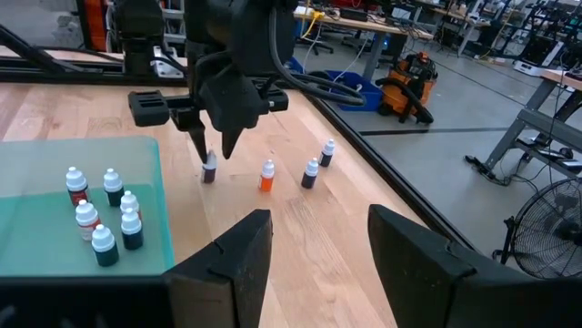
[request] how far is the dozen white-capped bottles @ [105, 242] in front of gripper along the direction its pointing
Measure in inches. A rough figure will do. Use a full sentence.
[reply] The forward distance from the fingertips along the approach axis to the dozen white-capped bottles @ [105, 242] is 5 inches.
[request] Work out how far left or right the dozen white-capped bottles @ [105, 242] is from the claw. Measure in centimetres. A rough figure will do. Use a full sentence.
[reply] To line the gripper up with the dozen white-capped bottles @ [105, 242], it needs to move 18 centimetres left.
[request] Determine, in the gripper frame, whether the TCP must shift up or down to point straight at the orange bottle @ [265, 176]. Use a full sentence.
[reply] In the gripper frame, the vertical direction toward the orange bottle @ [265, 176] is down.
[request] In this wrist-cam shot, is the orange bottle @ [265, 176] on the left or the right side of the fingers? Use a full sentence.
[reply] To center on the orange bottle @ [265, 176], the arm must translate left.
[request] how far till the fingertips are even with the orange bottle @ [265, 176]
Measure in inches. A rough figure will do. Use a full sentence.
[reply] The fingertips would come level with the orange bottle @ [265, 176] after a forward move of 11 inches.
